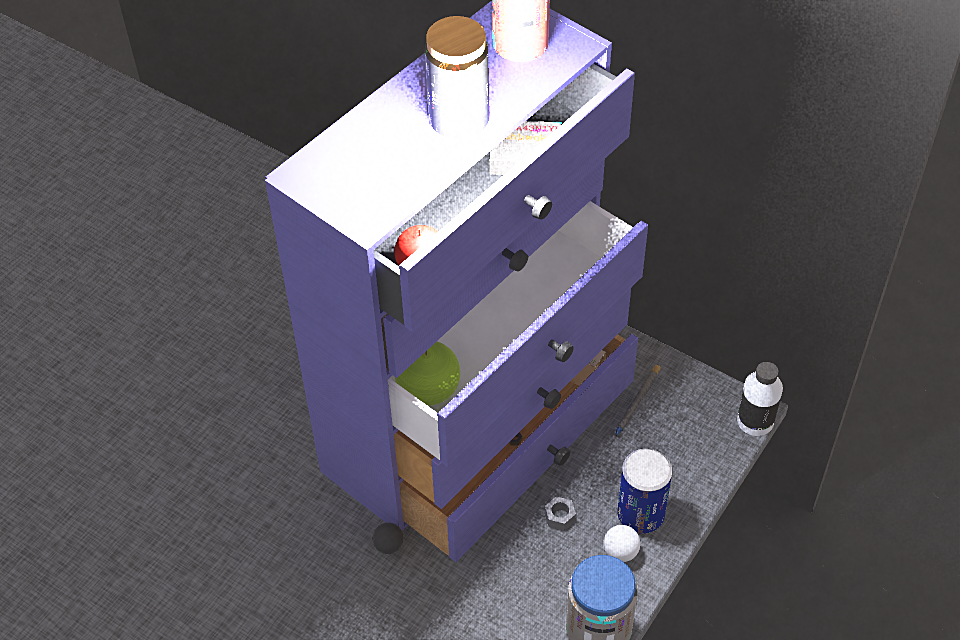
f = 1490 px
range offset the ball seen at (387, 538) behind the point at (490, 114) (m)	0.3
range offset the point at (608, 194) behind the nut seen at (560, 505) (m)	0.6
depth reading for the point at (392, 455) (m)	1.9
